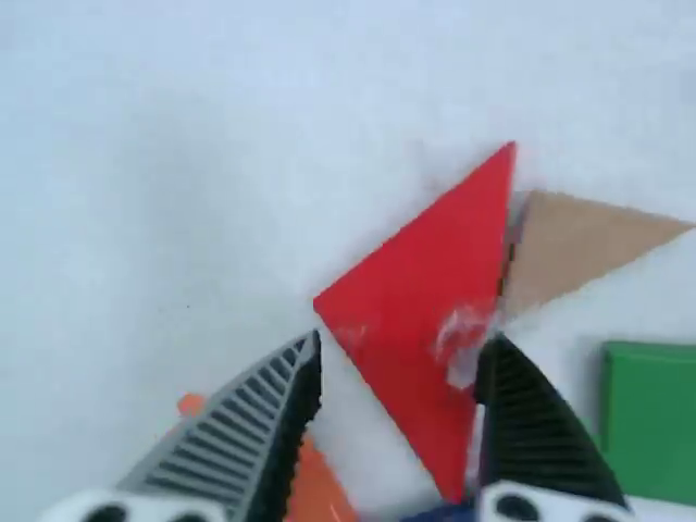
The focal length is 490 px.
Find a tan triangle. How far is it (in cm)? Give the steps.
Position in the image: (578, 244)
Edge pixels: (558, 192), (601, 276)
Size in the image = sqrt((601 - 558)^2 + (276 - 192)^2) = 94 px
Physical size: about 2.2 cm
Distance = focal length * physical size / size in the image = 490 * 2.2 / 94 = 11.5 cm
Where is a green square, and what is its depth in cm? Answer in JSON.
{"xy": [650, 404], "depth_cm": 11.7}
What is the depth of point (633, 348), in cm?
11.8
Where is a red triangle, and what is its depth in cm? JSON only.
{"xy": [419, 303], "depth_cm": 13.2}
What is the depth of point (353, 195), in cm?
13.5
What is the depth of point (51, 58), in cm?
15.6
